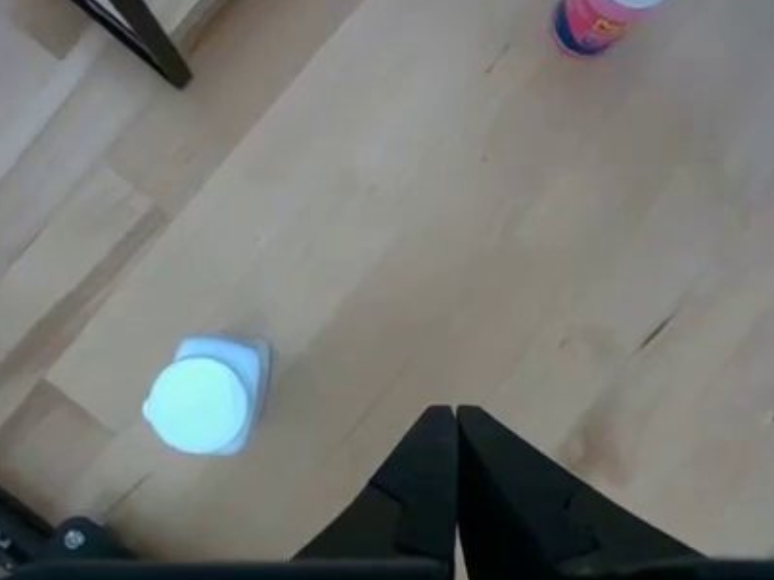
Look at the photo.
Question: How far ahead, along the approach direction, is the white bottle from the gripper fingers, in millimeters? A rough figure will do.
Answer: 127 mm

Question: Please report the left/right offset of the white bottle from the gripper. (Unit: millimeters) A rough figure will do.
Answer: left 85 mm

